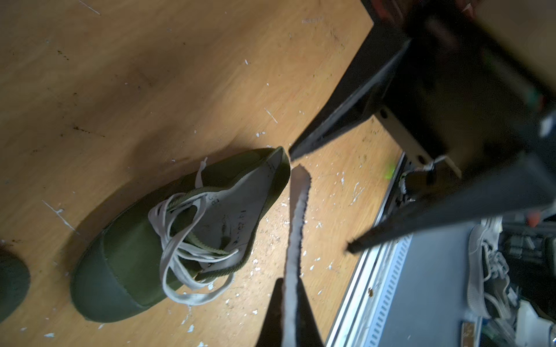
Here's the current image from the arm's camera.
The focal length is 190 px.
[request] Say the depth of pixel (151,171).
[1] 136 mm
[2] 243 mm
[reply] [2]
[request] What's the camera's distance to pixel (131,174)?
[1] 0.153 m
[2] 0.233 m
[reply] [2]
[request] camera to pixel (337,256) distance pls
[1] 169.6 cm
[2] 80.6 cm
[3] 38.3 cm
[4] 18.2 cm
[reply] [3]
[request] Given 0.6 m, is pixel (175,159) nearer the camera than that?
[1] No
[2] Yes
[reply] [2]
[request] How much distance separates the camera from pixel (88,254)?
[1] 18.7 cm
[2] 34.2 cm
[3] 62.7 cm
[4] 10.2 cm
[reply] [1]
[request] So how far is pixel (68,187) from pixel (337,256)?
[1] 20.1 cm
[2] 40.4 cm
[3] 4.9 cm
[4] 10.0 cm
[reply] [2]
